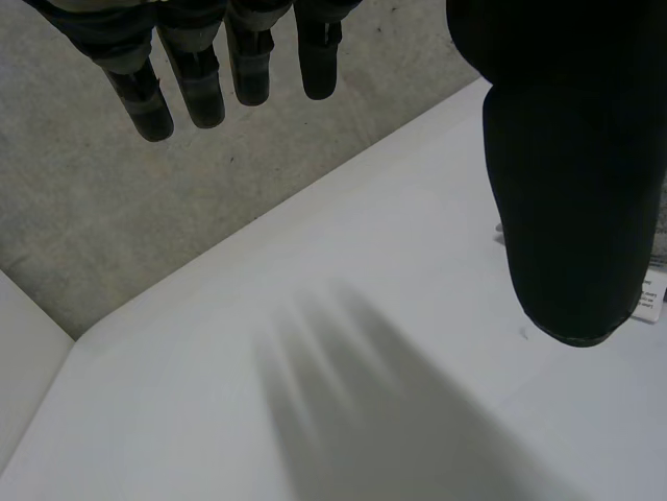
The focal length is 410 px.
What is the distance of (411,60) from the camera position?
2.220 feet

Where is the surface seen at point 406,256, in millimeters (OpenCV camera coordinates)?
(70, 2, 396)

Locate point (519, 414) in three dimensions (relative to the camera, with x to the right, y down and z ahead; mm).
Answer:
(97, 84, 212)

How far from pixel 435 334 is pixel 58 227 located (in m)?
0.561

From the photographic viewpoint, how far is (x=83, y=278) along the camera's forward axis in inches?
24.22

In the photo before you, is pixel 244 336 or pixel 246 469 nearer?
pixel 246 469

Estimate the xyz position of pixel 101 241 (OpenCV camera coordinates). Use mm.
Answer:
(-348, -18, 608)

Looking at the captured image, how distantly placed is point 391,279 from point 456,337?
4.24 inches

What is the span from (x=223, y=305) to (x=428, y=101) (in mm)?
493

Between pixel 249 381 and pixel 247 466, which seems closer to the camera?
pixel 247 466

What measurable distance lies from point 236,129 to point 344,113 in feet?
0.581

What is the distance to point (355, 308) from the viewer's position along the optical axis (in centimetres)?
36.6

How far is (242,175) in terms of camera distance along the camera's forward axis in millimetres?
644

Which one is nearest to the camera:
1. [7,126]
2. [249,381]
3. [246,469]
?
[246,469]

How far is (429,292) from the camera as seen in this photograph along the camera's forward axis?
0.333 meters

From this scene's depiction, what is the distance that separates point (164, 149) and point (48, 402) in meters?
0.358

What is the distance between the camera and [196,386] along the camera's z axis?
1.231 ft

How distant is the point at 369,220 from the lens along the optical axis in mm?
492

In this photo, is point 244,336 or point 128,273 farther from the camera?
point 128,273

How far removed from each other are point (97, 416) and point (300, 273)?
24.7 centimetres

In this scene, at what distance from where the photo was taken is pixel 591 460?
179mm

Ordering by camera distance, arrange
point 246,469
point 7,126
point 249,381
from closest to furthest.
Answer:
point 246,469 → point 249,381 → point 7,126

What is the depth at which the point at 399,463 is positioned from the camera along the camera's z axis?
0.740ft
